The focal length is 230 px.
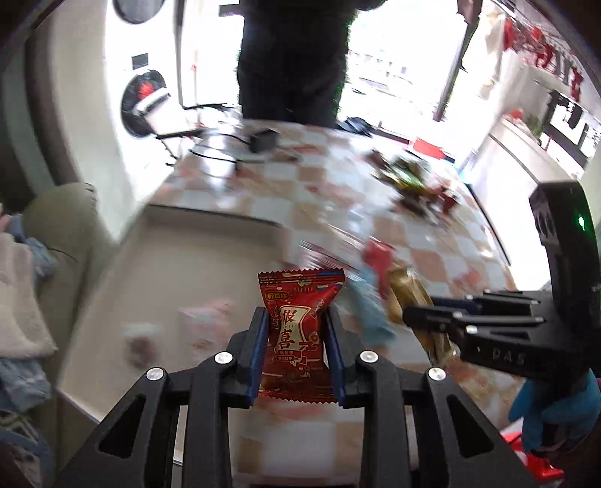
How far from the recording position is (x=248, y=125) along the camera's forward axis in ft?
1.861

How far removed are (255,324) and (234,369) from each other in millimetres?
28

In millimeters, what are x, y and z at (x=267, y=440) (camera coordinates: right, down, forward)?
(-26, 175, 167)

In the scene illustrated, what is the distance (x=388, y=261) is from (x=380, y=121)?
200.1 cm

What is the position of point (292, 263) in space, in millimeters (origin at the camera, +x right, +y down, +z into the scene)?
(-4, 9, 302)

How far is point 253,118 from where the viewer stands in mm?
709

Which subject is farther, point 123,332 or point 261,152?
point 261,152

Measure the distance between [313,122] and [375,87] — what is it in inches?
64.86

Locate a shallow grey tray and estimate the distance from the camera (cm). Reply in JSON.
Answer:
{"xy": [210, 233], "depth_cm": 31.2}

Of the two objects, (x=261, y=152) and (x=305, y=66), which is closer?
(x=261, y=152)

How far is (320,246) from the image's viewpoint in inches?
12.87

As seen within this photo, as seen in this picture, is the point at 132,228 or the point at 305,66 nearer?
the point at 132,228

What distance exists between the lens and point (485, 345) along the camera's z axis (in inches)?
3.25

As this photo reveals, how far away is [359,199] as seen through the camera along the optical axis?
0.408 m

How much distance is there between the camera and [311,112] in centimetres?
68.2

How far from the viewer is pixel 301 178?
42.7 cm

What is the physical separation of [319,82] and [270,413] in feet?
2.693

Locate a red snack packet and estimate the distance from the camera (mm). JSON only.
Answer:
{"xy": [299, 330], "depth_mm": 109}

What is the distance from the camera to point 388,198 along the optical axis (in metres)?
0.425
